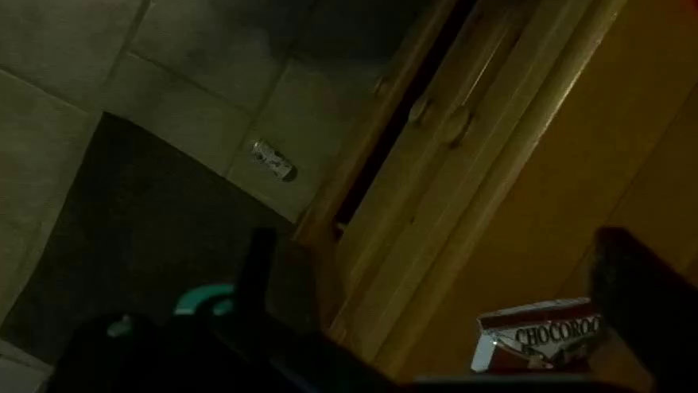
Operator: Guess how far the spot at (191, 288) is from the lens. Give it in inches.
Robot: 54.8in.
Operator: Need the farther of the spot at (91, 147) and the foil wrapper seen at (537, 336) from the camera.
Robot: The spot at (91, 147).
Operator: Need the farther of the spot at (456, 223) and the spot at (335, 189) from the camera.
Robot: The spot at (335, 189).
